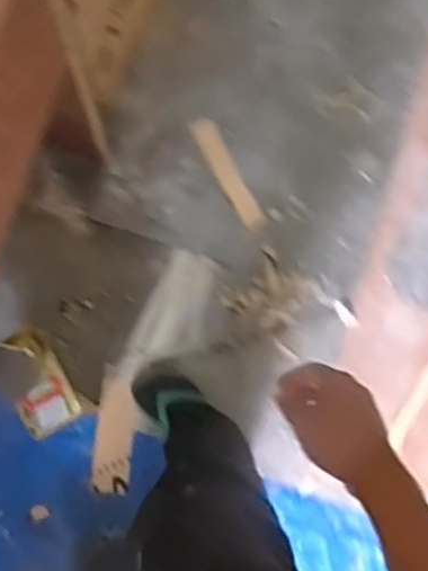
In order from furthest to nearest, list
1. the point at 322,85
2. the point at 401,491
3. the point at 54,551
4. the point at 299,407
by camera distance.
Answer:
the point at 322,85 > the point at 54,551 > the point at 299,407 > the point at 401,491

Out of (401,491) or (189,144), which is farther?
(189,144)

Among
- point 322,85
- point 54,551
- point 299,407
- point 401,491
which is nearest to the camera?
point 401,491

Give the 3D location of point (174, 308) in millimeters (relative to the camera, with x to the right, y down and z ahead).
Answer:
(-79, 43, 1456)

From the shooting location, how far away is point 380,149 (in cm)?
152.1

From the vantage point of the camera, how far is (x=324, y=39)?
1.581 metres

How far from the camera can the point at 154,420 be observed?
1406mm

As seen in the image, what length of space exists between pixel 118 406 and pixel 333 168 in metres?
0.649

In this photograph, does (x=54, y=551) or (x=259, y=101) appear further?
(x=259, y=101)

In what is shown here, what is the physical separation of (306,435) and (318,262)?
89.3 cm

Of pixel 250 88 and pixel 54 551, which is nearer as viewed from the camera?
pixel 54 551

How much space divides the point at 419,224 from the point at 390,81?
33.2 cm

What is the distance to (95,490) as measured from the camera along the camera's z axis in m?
1.401

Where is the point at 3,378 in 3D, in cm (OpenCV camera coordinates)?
(-33.4, 14.7, 119.1)

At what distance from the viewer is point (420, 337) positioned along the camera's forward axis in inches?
56.64

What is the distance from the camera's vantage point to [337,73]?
5.136ft

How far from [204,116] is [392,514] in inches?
45.12

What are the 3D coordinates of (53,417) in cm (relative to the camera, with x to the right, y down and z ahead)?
(-25.2, 20.5, 118.1)

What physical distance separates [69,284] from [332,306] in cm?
52.0

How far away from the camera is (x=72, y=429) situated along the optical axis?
1.429m

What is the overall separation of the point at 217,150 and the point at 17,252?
45.2 cm

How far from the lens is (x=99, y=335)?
4.749 feet

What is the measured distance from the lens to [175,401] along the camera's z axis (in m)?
1.395
